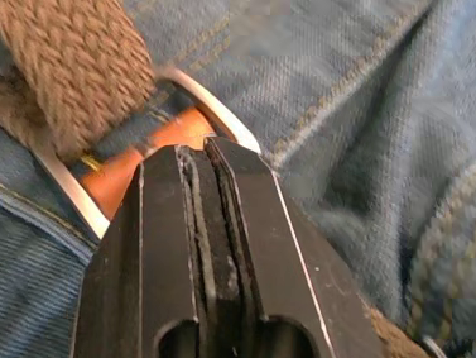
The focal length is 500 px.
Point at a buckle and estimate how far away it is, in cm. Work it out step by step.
Position in the image: (187, 128)
Edges: (67, 196), (221, 104)
Size in pixels = sqrt((221 - 67)**2 + (196 - 104)**2) = 179 px
Actual size ~ 4.0 cm
Depth = focal length * actual size / size in pixels = 500 * 4.0 / 179 = 11.2 cm
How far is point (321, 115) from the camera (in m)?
0.13
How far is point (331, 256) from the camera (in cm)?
6.3
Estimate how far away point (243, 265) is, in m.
0.06
